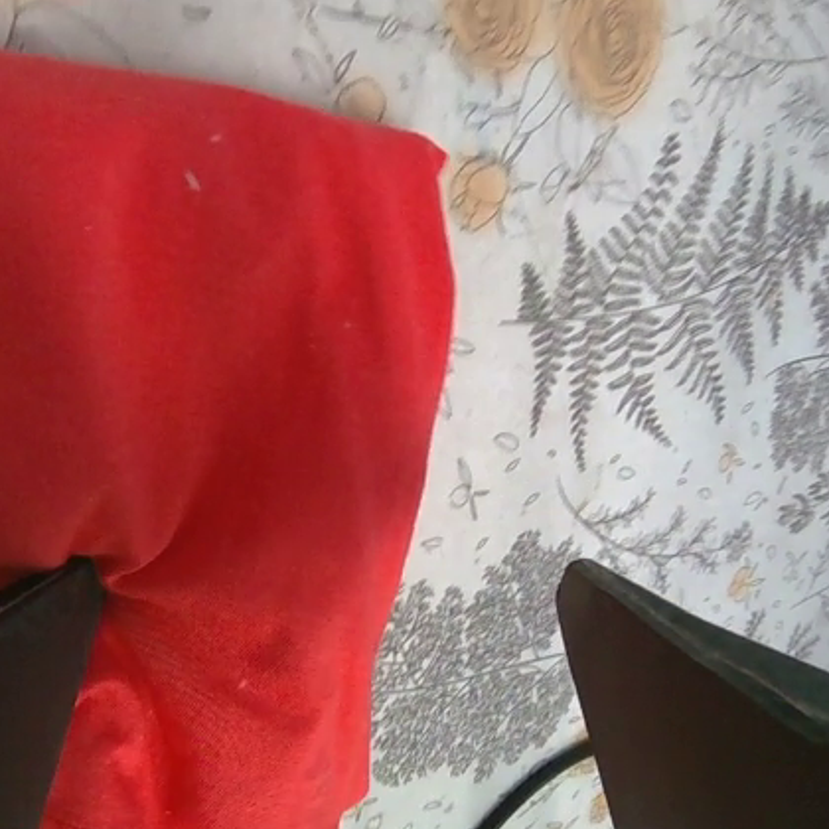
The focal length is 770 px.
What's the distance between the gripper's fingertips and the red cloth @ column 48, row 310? 6.9 centimeters
